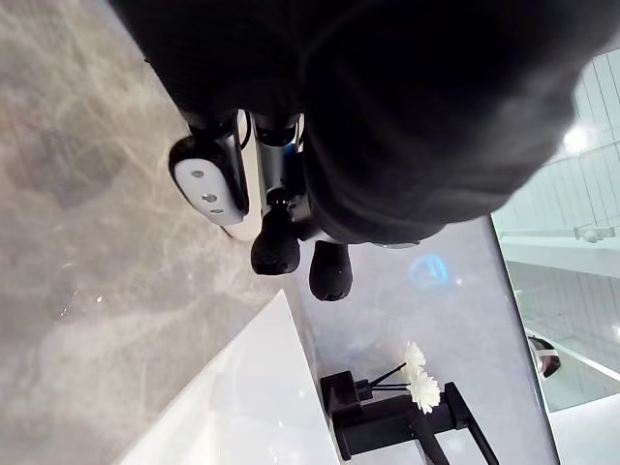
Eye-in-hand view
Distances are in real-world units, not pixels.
The distance of the point at (325, 290) from the point at (288, 242) is about 27 millimetres.
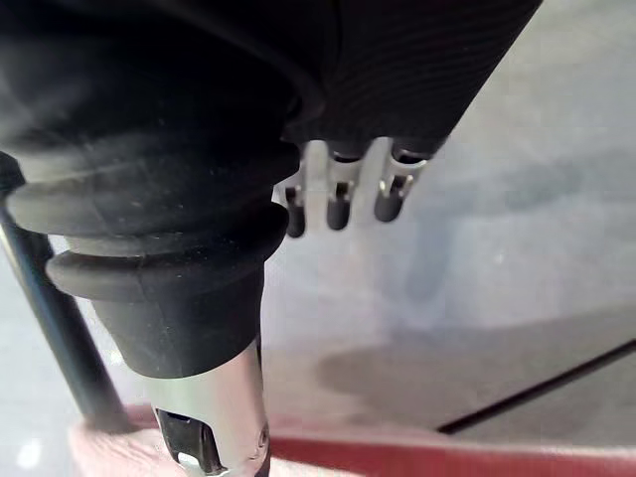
The distance of the point at (222, 301) from the point at (343, 27) is about 52 millimetres.
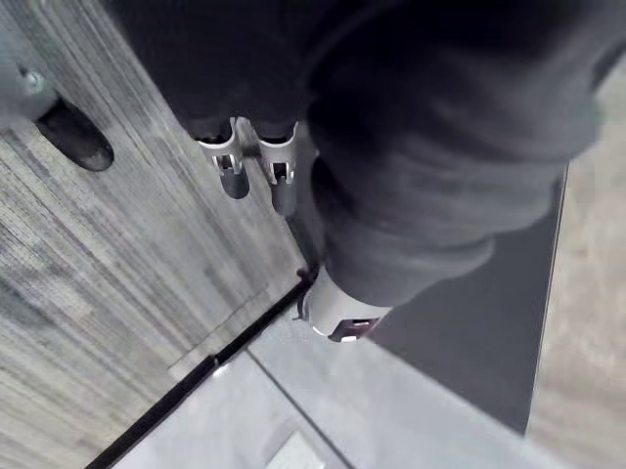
The distance of the point at (255, 369) from the point at (69, 17) is about 725 millimetres.
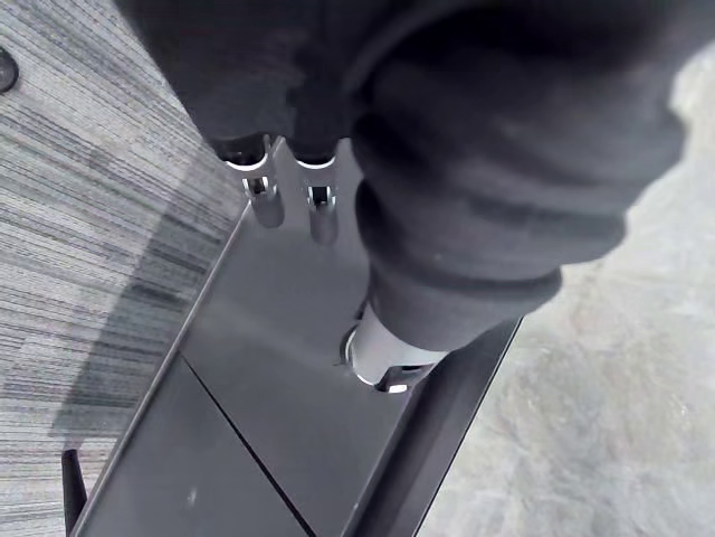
The distance of the point at (412, 255) from the point at (577, 387) is about 164 millimetres.
